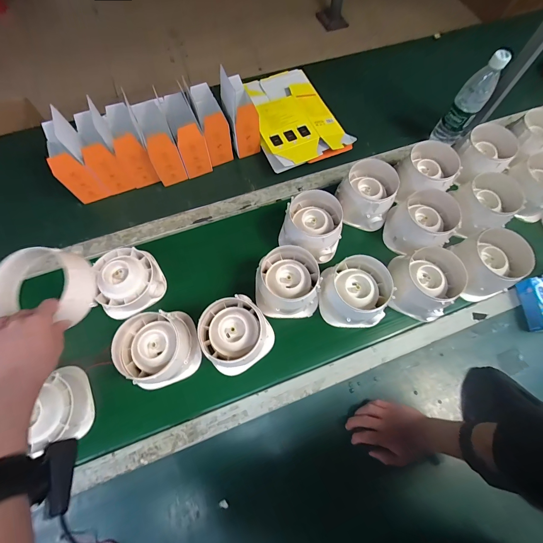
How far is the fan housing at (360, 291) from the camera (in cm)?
58.8
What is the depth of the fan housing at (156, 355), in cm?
53.4
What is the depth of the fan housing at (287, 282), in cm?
59.9
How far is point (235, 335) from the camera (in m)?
0.516
